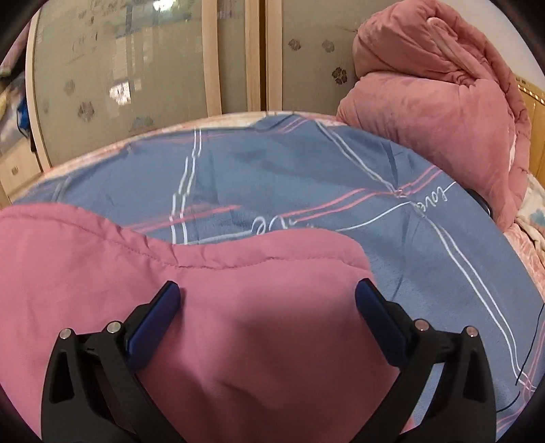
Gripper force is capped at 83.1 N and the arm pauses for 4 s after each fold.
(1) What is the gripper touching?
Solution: Pink fabric
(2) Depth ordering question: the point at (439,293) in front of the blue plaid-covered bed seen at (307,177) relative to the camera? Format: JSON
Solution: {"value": true}
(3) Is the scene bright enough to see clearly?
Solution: Yes, the scene is lit well enough to see clearly.
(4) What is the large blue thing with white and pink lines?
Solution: It is a blue cover spread over a bed.
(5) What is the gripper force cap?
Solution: The gripper force cap is 83.1 N.
